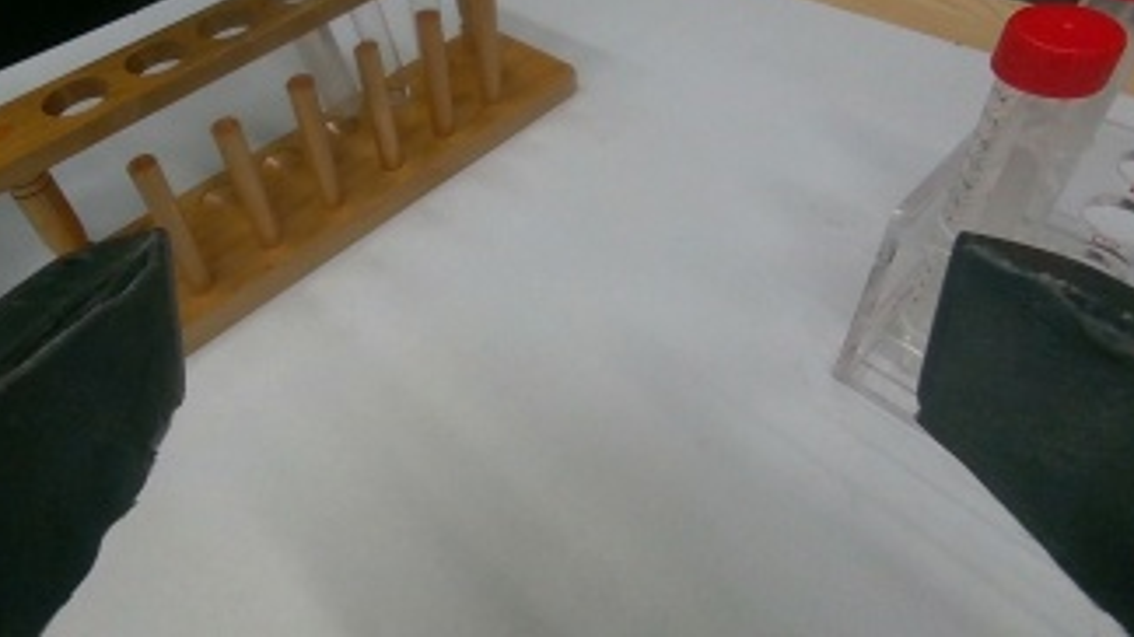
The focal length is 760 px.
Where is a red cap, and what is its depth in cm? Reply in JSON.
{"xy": [1062, 40], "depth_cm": 15.1}
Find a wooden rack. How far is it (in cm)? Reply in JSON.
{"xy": [299, 194], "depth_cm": 31.5}
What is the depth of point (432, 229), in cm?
31.3
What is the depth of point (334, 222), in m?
0.301
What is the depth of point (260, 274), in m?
0.284
